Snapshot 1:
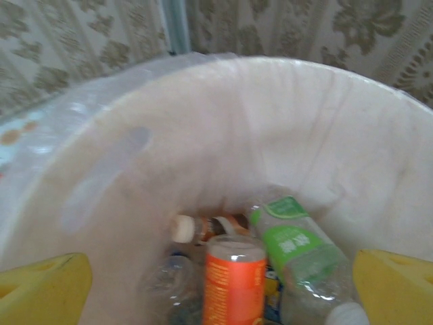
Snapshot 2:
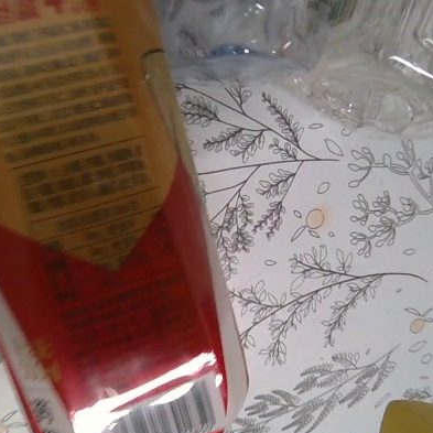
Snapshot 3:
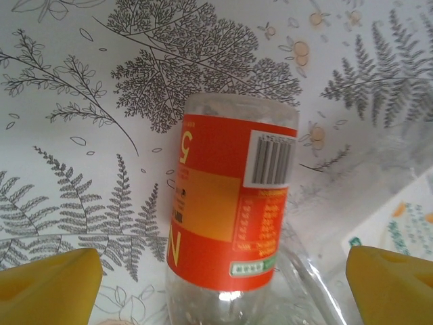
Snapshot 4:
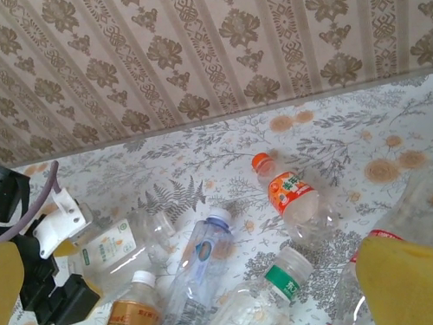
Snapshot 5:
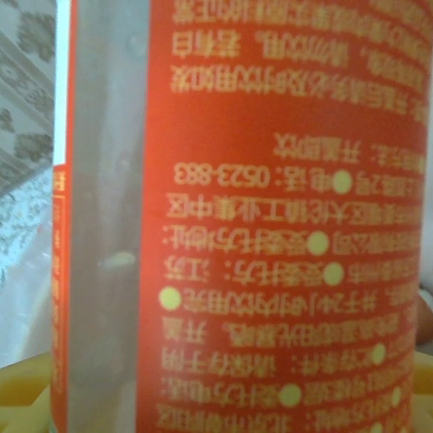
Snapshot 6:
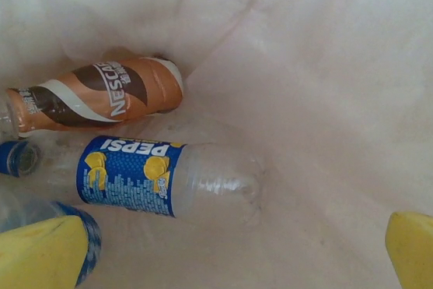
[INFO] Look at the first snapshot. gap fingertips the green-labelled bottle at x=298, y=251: 16.6 centimetres
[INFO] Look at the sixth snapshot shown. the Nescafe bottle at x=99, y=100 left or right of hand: left
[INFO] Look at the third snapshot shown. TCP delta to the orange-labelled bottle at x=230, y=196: 0.3 centimetres to the right / 1.1 centimetres up / 2.4 centimetres forward
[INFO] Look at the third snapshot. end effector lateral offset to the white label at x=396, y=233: 9.7 centimetres to the right
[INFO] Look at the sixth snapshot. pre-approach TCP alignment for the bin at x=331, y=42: 4.6 centimetres to the right / 4.1 centimetres up
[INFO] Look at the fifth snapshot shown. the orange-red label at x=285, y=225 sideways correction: 0.8 centimetres to the right
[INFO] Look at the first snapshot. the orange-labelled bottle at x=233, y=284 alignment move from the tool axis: 1.3 centimetres to the right / 12.1 centimetres down
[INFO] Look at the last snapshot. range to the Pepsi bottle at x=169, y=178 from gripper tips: 12.1 centimetres
